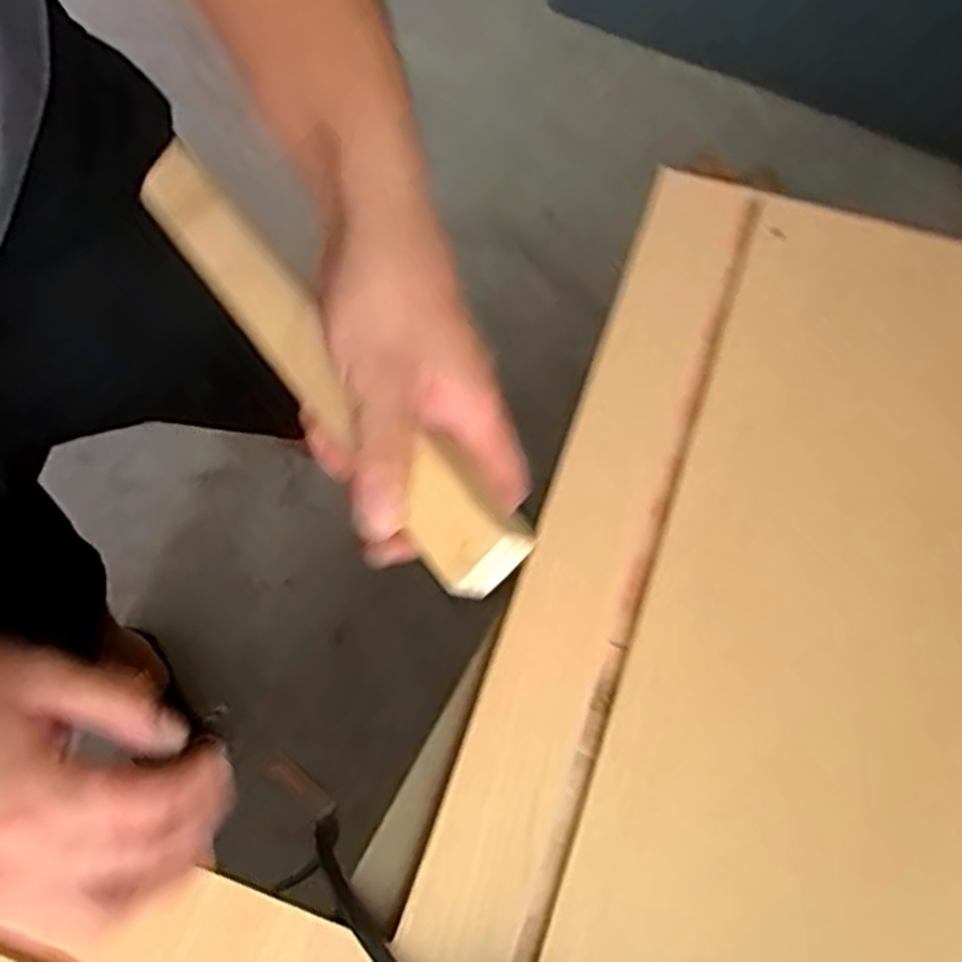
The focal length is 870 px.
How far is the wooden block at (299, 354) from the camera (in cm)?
36.9
